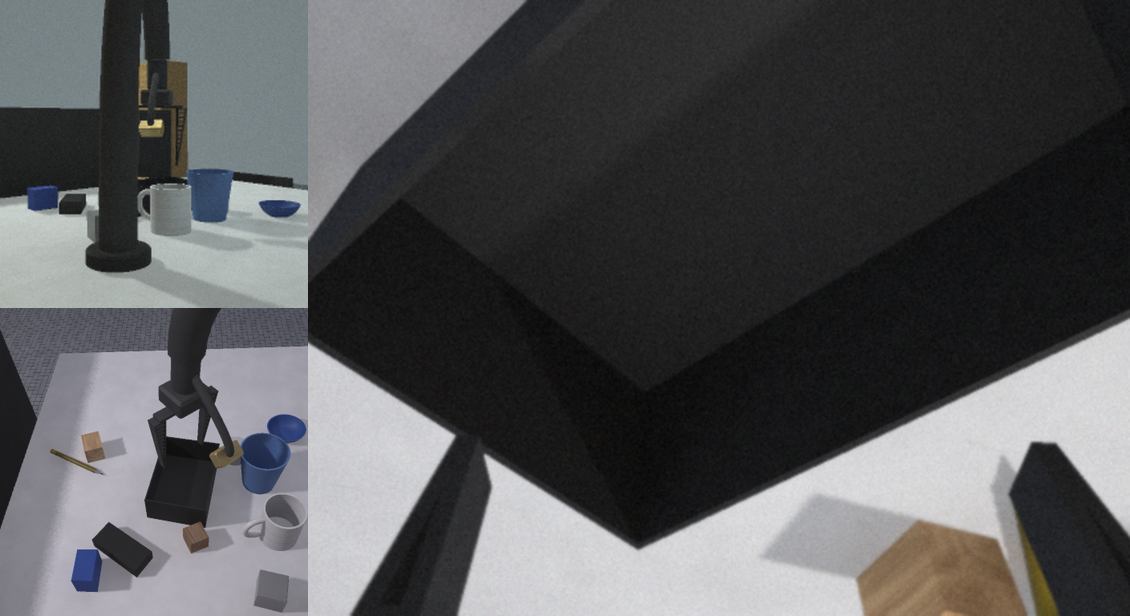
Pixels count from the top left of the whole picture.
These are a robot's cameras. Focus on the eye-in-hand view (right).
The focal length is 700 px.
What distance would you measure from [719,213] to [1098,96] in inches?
3.76

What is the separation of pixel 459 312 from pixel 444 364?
0.061 feet

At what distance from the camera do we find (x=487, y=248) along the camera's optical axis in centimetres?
19.5

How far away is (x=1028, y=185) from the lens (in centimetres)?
18.3

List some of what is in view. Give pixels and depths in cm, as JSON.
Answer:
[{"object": "bin", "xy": [761, 229], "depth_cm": 19.6}, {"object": "block", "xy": [941, 575], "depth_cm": 27.7}]

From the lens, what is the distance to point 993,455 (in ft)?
0.89

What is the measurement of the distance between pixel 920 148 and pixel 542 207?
0.328ft

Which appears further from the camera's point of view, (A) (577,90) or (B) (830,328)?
(B) (830,328)

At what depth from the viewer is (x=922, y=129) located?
180 millimetres

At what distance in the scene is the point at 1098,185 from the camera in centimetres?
16.9

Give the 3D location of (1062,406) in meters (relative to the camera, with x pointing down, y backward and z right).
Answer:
(0.034, -0.254, 0.119)

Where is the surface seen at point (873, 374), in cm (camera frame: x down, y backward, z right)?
(1.6, -17.6, 3.8)

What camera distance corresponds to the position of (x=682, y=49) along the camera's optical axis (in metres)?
0.16

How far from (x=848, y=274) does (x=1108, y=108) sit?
0.07 meters

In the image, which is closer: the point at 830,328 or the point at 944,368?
the point at 944,368

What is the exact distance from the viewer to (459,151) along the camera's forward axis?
176mm

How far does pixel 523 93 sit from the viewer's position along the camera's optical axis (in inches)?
6.57
